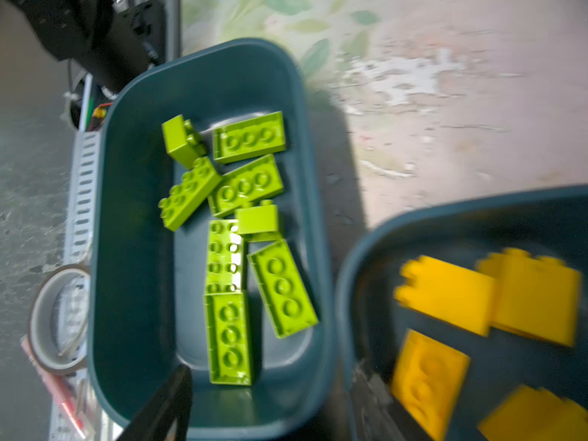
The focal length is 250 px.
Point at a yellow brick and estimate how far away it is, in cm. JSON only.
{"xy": [538, 285], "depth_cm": 14.0}
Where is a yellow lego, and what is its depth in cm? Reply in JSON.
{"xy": [431, 366], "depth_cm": 16.3}
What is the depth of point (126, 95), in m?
0.210
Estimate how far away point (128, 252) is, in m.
0.207
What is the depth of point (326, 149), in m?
0.224
